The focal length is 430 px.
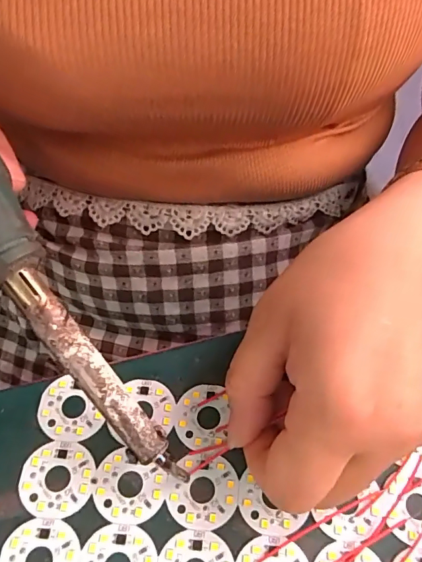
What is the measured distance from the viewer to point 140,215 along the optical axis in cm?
27.0

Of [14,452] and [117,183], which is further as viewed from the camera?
[117,183]

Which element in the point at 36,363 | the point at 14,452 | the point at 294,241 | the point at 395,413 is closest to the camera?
the point at 395,413

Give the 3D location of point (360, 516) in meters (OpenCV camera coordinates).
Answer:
(0.063, 0.099, 0.172)

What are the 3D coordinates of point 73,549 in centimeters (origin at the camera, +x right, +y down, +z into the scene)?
(-5.5, 10.7, 16.6)

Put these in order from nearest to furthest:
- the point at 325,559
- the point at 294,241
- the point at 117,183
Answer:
the point at 325,559
the point at 117,183
the point at 294,241

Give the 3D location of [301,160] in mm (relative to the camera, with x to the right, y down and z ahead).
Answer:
(56, -73, 269)

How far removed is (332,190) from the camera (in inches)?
11.93

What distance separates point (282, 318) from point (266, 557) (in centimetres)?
9.8

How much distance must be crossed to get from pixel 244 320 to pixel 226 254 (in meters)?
0.05

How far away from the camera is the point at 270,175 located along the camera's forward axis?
0.879 ft

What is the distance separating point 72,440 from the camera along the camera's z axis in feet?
0.62

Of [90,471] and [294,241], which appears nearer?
[90,471]

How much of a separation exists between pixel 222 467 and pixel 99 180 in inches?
6.90

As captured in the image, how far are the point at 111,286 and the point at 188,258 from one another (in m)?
0.05

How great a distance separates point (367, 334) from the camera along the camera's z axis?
0.14 m

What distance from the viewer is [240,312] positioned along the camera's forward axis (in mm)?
287

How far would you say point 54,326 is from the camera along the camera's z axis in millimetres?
154

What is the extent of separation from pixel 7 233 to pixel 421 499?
19.5 cm

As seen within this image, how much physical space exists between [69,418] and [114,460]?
0.03m

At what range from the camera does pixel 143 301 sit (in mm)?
281

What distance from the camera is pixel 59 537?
0.552ft

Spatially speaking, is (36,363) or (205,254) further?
(36,363)
